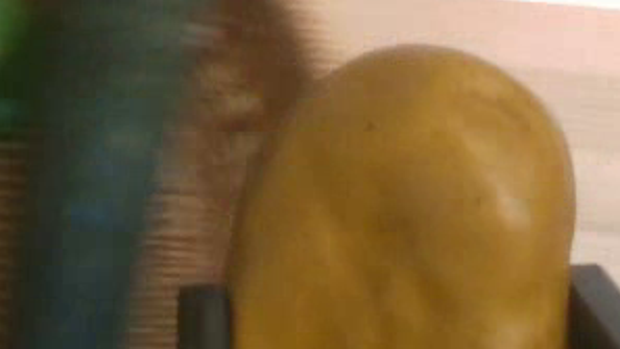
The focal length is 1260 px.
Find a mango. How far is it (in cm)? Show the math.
Position in the image: (408, 289)
Opposite edges: (230, 293), (568, 293)
Apparent size = 568 - 230 = 338 px
Actual size ≈ 4.5 cm
Depth = focal length × actual size / apparent size = 1260 × 4.5 / 338 = 16.8 cm
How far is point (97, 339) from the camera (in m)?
0.301
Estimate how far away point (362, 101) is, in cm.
17.6
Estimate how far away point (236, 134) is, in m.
0.348
